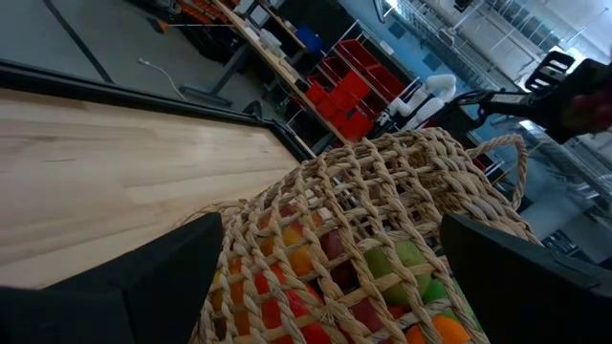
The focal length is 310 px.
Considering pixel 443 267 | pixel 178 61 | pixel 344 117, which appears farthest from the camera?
pixel 178 61

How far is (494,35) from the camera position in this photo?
400.5cm

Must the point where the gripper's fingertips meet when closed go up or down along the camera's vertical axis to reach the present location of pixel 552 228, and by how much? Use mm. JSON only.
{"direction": "down", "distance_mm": 730}

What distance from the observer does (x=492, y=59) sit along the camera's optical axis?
159.13 inches

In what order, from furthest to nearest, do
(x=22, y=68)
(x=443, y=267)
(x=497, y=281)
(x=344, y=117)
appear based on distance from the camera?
(x=344, y=117) → (x=22, y=68) → (x=443, y=267) → (x=497, y=281)

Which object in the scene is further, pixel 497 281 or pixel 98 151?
pixel 98 151

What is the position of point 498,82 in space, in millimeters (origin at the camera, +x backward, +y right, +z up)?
(-4116, 2555, 1240)

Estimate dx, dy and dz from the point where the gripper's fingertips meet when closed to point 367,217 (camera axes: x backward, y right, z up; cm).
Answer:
(-9.2, 2.8, -0.8)

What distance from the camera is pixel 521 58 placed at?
3875 mm

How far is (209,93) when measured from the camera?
10.358 feet

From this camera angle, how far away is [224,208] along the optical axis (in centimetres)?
39.0

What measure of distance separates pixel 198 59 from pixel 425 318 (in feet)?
13.424

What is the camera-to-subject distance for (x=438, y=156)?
0.237 metres

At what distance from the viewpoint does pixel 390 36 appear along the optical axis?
4681 mm

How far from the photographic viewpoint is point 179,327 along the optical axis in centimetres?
7.7

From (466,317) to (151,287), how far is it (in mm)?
159

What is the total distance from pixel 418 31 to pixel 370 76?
3.123ft

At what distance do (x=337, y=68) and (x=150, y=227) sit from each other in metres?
4.827

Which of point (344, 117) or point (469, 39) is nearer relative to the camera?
point (344, 117)

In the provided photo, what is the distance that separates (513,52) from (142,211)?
15.865 feet

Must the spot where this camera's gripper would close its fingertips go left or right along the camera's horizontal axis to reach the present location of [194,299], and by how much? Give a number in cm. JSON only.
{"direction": "left", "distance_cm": 4.2}

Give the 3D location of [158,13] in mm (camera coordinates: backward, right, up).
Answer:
(-3668, -1795, 1930)

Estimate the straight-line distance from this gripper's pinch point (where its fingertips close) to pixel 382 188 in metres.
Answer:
0.115

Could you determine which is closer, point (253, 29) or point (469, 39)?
point (253, 29)

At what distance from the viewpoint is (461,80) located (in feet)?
14.289

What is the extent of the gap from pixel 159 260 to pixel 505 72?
4.901 metres

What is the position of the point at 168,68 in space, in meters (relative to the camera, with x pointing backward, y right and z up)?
(-2.898, -1.313, 1.006)
